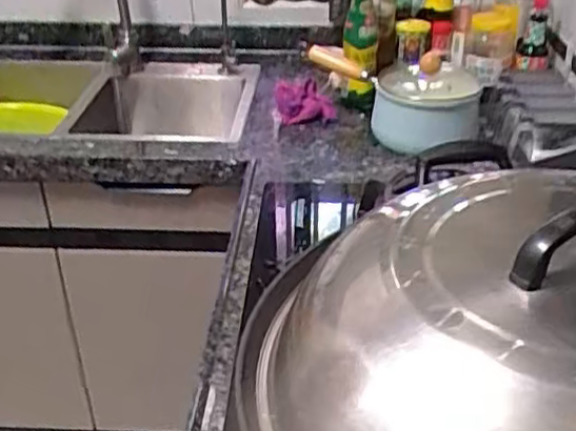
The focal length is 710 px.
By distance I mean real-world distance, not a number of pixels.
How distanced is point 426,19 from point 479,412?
1296 mm

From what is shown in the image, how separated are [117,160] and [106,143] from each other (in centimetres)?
3.8

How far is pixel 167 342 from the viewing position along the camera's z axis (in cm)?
151.8

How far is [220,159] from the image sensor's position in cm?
125.3

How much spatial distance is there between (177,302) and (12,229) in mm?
343

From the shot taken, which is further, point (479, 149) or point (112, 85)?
point (112, 85)

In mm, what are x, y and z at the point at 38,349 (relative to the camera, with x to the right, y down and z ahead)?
(-536, 288, 1547)

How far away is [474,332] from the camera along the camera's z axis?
416mm

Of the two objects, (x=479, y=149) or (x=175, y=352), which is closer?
(x=479, y=149)

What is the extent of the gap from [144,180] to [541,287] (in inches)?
36.59

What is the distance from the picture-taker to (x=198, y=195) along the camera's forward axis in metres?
1.27

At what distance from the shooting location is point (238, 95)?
1.59 meters

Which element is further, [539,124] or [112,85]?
[112,85]

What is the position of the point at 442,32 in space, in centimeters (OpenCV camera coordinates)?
(32.6, -38.7, 149.1)

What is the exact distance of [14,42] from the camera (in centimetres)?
166.9

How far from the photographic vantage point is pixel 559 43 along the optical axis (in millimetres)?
1463

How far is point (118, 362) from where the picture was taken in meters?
1.56

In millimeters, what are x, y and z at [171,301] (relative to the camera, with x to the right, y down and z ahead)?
(-236, 173, 1445)

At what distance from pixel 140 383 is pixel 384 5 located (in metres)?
1.02

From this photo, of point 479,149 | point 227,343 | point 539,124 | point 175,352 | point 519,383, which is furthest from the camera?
point 175,352

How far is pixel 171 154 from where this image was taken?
1273 millimetres

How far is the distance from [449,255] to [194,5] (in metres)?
1.40

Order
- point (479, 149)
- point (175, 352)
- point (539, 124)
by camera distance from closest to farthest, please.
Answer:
1. point (479, 149)
2. point (539, 124)
3. point (175, 352)
